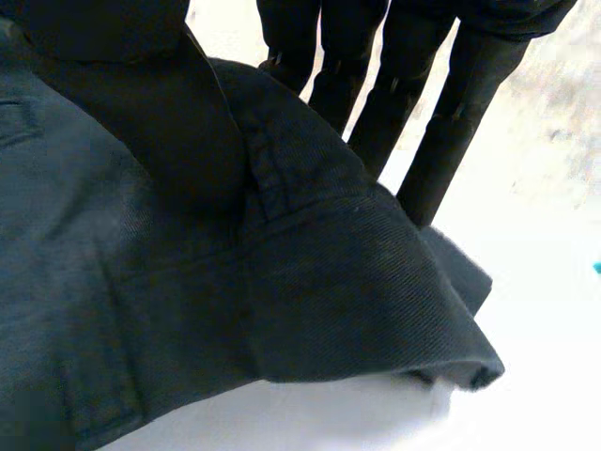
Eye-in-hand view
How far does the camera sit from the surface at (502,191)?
Approximately 23.2 in
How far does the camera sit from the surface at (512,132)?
Approximately 22.0 in
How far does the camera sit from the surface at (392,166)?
Approximately 19.6 in
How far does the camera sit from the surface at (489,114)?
Approximately 22.0 in
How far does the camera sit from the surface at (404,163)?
Approximately 21.7 in
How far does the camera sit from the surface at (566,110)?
Approximately 20.8 in
